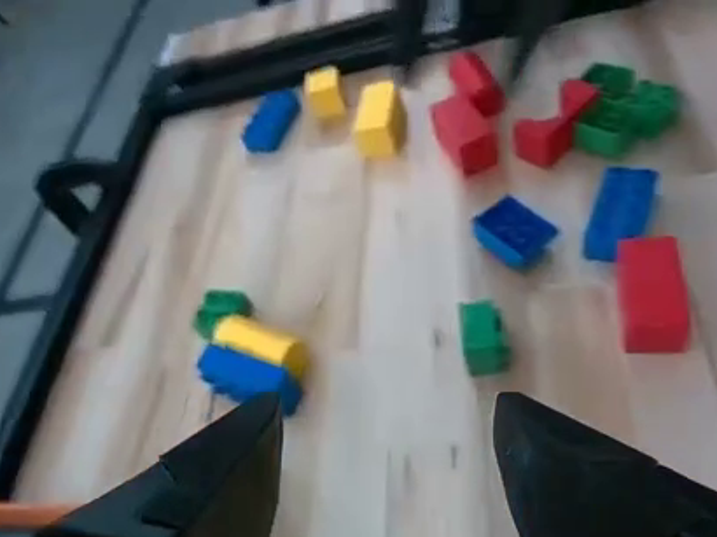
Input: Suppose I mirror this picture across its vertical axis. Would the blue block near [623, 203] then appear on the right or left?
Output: Left
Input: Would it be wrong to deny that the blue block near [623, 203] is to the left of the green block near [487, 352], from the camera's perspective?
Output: No
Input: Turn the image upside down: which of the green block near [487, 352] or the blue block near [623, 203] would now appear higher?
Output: The green block
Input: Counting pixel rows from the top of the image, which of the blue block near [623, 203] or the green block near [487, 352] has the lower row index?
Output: The blue block
